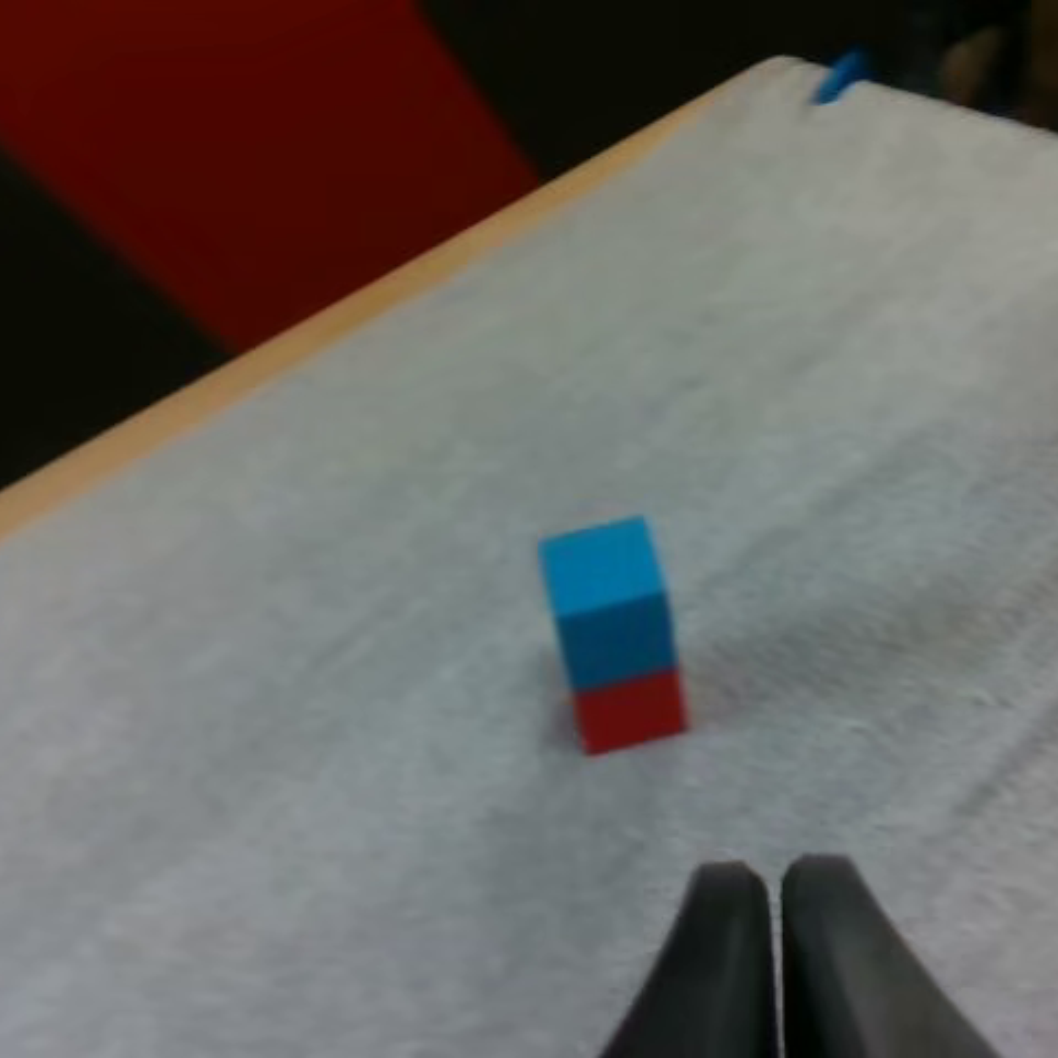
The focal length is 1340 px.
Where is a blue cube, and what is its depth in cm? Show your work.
Position in the image: (602, 574)
Edge pixels: (591, 527), (627, 680)
Span in the image = sqrt((627 - 591)^2 + (680 - 527)^2) = 157 px
Actual span ≈ 5.5 cm
Distance from the camera = focal length * actual span / span in the image = 1340 * 5.5 / 157 = 46.9 cm
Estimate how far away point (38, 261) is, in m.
0.94
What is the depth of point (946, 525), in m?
0.56
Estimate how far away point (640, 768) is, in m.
0.49
